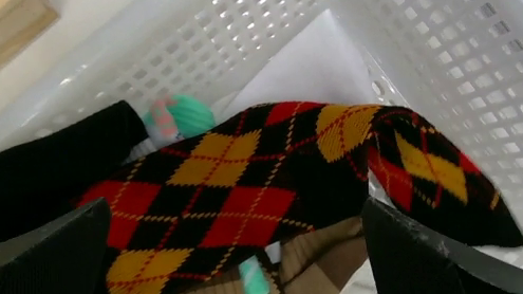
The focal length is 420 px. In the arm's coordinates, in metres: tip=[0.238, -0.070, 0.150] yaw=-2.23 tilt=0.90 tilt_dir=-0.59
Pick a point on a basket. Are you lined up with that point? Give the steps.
Basket: at (467, 37)
Where the gripper would land, going straight down: (248, 189)
Offset right in the image ≈ 0.111 m
Offset up in the image ≈ 0.079 m
Image right, in the arm's axes = (cos(yaw), sin(yaw)) = (cos(-2.23), sin(-2.23)) = (-0.612, -0.790)
Image up, in the arm's axes = (-sin(yaw), cos(yaw)) = (0.790, -0.612)
Move = offset right · image right + offset up · image up = 0.111 · (-0.612, -0.790) + 0.079 · (0.790, -0.612) = (-0.006, -0.136) m
Goal = tip + move = (0.238, -0.070) + (-0.006, -0.136) = (0.232, -0.206) m
Length of the move = √((-0.006)² + (-0.136)²) = 0.136 m
Lined up (within 0.02 m)? 0.136 ≥ 0.02, so no
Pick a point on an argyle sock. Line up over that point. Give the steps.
Argyle sock: at (279, 172)
Where the gripper would land, going straight down: (248, 189)
Offset right in the image ≈ 0.017 m
Offset up in the image ≈ 0.009 m
Image right, in the arm's axes = (cos(yaw), sin(yaw)) = (cos(-2.23), sin(-2.23)) = (-0.612, -0.790)
Image up, in the arm's axes = (-sin(yaw), cos(yaw)) = (0.790, -0.612)
Move = offset right · image right + offset up · image up = 0.017 · (-0.612, -0.790) + 0.009 · (0.790, -0.612) = (-0.003, -0.019) m
Goal = tip + move = (0.238, -0.070) + (-0.003, -0.019) = (0.235, -0.089) m
Length of the move = √((-0.003)² + (-0.019)²) = 0.019 m
Lined up before moving (within 0.02 m)? 0.019 < 0.02, so yes
